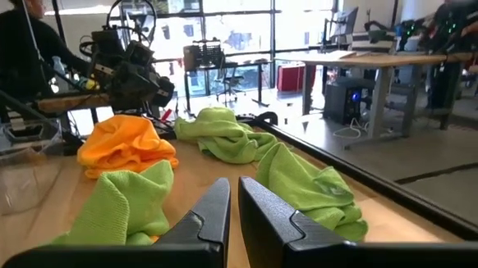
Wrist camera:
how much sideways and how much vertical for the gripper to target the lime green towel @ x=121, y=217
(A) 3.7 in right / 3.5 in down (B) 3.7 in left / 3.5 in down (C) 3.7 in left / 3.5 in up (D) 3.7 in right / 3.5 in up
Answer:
(B) 3.7 in left / 3.5 in down
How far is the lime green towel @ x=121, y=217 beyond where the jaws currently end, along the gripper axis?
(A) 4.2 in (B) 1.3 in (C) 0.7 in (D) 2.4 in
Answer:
(A) 4.2 in
